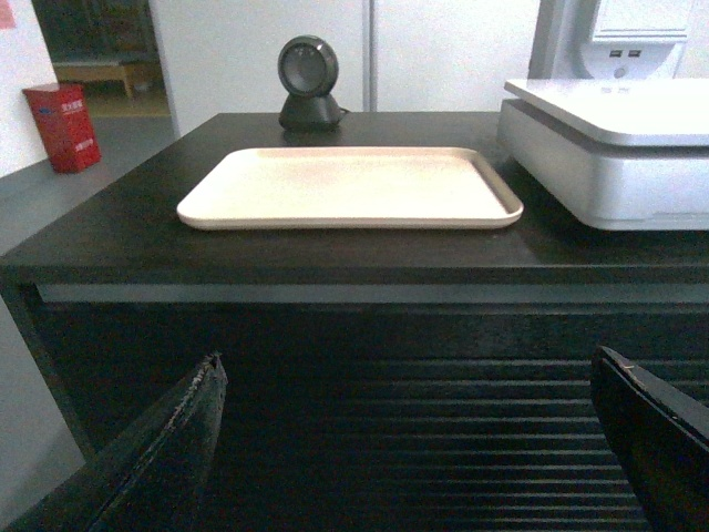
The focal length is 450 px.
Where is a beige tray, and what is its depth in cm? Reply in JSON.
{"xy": [269, 187], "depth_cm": 47.6}
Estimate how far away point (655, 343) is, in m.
0.347
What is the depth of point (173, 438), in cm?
7.7
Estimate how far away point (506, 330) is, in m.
0.344
